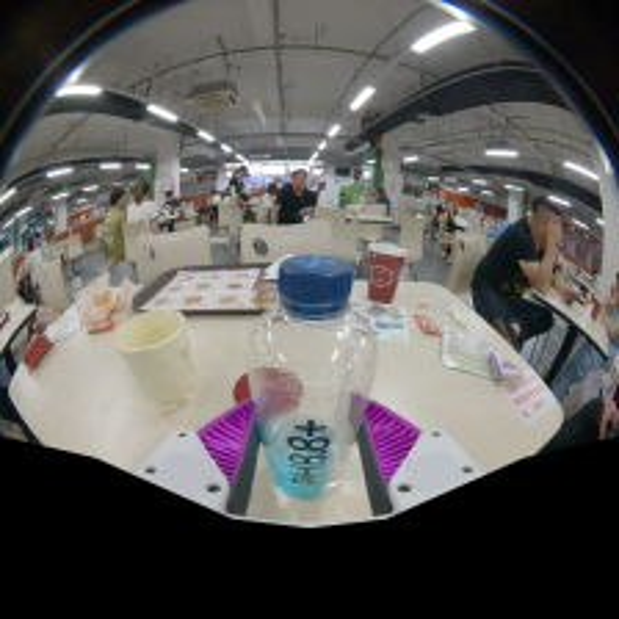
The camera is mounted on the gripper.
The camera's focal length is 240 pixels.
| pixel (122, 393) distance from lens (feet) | 0.8 |
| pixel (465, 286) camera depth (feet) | 4.4 |
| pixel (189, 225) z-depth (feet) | 9.2 |
